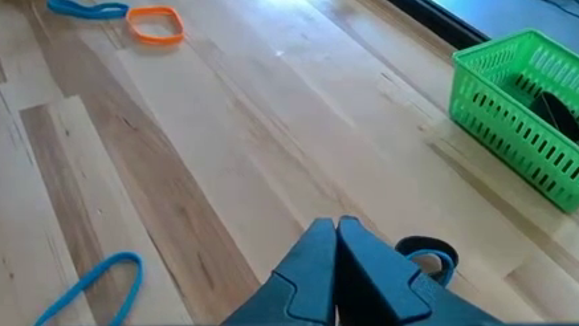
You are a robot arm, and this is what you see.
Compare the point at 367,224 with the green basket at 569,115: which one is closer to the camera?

the point at 367,224

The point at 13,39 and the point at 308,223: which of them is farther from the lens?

the point at 13,39

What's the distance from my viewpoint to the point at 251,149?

about 0.326 m

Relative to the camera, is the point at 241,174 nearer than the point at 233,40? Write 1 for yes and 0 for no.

1

